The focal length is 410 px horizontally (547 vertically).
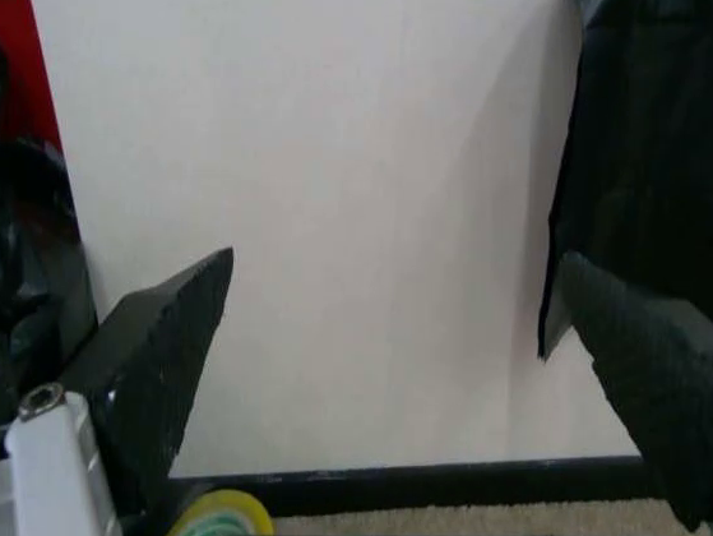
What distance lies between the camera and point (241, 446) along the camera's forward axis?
1.682ft

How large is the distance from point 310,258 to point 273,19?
0.18 metres

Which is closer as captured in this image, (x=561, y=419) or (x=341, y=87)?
(x=341, y=87)

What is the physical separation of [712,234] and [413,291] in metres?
0.31

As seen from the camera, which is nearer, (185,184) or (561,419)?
(185,184)

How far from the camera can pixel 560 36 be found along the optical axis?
15.27 inches

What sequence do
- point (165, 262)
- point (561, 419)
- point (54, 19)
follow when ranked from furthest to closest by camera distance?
point (561, 419)
point (165, 262)
point (54, 19)

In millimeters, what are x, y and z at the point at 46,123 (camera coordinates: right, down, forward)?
(-402, -141, 536)

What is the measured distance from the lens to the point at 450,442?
0.53m

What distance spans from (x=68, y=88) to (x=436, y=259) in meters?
0.38

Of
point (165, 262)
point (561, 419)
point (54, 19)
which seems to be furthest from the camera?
point (561, 419)

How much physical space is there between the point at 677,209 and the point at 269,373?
45.9 cm

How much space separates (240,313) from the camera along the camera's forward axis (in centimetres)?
45.6

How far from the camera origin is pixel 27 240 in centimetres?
37.9

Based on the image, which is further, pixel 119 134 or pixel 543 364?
pixel 543 364

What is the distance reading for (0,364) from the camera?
322 millimetres

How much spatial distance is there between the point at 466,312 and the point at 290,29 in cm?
28.8

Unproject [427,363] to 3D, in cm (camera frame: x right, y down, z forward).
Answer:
(8.5, 8.4, 48.6)

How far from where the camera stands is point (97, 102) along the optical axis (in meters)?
0.38

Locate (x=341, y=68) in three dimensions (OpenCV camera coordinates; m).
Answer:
(-0.014, -0.141, 0.387)

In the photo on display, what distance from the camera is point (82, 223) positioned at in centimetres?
41.4

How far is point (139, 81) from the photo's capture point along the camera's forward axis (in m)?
0.38

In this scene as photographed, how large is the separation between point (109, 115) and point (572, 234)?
0.44 m
